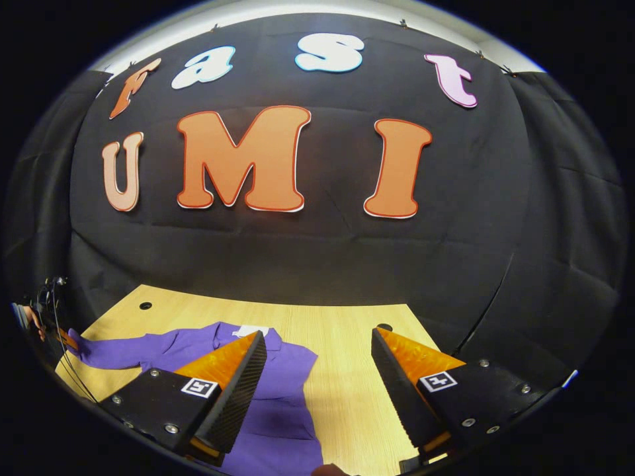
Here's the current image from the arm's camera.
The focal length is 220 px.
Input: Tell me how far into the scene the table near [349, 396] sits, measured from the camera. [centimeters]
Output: 33.6 centimetres from the camera.
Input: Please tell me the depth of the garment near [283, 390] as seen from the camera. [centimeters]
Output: 33.9 centimetres from the camera.
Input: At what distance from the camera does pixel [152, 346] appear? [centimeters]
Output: 37.0 centimetres from the camera.
